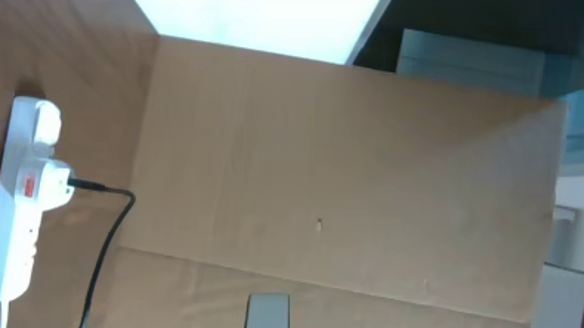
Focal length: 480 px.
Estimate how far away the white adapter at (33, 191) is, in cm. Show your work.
Real span ≈ 20.6 cm
Edges: (16, 298), (49, 103)
Apparent span = √((49 − 16)² + (298 − 103)²) = 198 px
Distance from the camera = focal length × real span ÷ apparent span = 480 × 20.6 ÷ 198 = 49.9 cm
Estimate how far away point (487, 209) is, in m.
0.861
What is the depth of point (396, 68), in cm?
90.5
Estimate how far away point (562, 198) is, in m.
2.637
